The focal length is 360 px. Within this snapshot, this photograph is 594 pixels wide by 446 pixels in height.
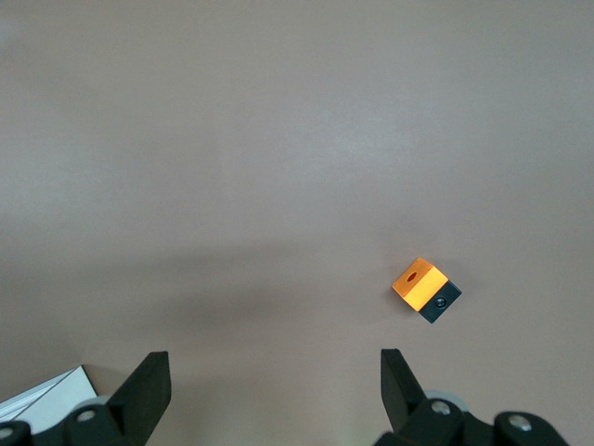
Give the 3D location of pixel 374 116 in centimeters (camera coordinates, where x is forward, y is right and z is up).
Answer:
(60.7, 12.7, 18.2)

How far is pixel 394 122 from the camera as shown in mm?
608

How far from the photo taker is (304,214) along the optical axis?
626 millimetres

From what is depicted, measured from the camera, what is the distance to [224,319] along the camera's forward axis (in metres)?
0.648

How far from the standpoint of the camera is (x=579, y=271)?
63.7 centimetres

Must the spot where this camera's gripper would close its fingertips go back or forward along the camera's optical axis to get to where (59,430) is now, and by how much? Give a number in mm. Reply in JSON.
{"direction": "back", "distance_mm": 60}

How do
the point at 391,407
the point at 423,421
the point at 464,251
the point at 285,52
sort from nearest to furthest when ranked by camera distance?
the point at 423,421
the point at 391,407
the point at 285,52
the point at 464,251

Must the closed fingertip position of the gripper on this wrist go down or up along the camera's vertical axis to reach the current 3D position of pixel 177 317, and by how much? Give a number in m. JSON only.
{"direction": "down", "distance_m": 0.108}

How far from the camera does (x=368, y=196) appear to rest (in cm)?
62.2

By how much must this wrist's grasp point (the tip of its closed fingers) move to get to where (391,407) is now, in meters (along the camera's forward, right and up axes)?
(-0.033, 0.045, -0.007)

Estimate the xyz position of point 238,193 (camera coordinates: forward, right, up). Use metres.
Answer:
(0.622, -0.106, 0.053)

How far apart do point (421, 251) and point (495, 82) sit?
0.310 metres

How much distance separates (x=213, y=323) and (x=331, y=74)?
48.0 centimetres

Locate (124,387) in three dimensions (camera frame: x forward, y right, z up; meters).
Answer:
(0.118, -0.058, -0.054)

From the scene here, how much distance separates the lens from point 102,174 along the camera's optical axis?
2.030ft

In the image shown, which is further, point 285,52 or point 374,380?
point 374,380

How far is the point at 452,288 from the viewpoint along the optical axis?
0.567m

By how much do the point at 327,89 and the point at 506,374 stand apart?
2.003 ft

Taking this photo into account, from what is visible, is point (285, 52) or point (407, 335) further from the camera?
point (407, 335)

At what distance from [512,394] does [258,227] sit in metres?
0.566

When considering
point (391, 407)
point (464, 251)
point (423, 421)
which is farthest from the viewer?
point (464, 251)

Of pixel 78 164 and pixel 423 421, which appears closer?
pixel 423 421

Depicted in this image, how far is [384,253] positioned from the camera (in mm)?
634

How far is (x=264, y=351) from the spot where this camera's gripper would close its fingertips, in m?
0.524

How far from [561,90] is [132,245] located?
784 mm

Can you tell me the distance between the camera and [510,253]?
0.633 meters

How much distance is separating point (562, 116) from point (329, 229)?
441 mm
